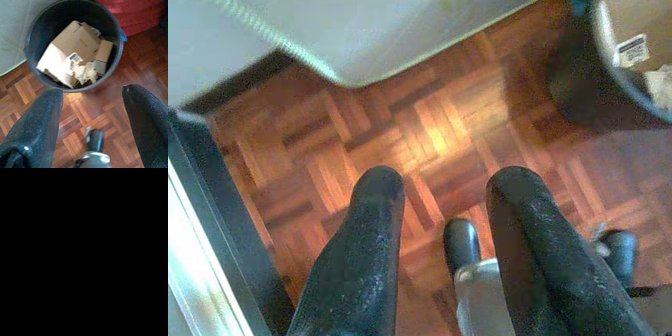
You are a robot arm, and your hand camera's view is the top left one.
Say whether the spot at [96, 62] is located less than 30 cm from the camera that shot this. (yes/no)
no

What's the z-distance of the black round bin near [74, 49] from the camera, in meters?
approximately 0.522 m

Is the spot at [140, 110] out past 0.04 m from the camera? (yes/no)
yes

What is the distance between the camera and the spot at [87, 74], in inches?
approximately 21.0 in

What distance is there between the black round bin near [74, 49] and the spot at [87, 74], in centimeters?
approximately 10.4 cm

